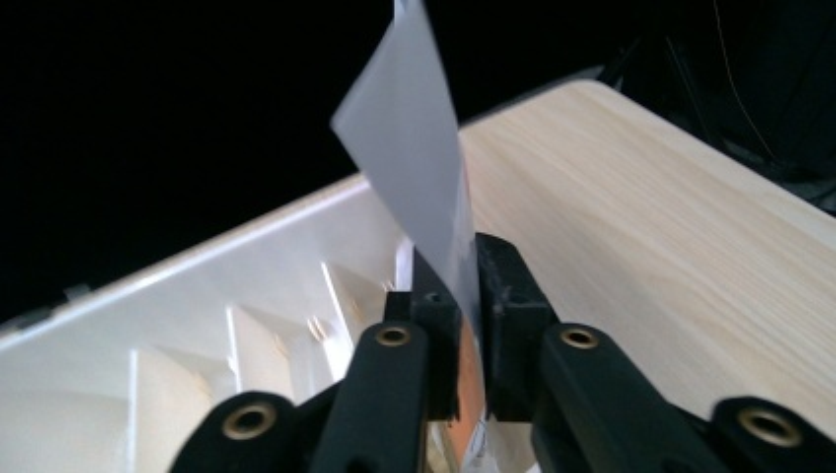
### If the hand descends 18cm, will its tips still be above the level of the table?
No.

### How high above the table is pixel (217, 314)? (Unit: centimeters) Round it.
5cm.

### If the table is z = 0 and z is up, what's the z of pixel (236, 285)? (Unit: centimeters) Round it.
7cm.

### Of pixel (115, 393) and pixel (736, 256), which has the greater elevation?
Pixel (115, 393).

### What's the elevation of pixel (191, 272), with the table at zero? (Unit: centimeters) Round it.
9cm.

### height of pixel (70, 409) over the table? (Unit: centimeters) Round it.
4cm.

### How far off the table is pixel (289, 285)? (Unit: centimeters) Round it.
5cm.

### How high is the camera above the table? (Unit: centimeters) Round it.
23cm.

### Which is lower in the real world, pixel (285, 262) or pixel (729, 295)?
Pixel (729, 295).

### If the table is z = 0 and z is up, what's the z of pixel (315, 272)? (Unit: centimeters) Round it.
5cm.

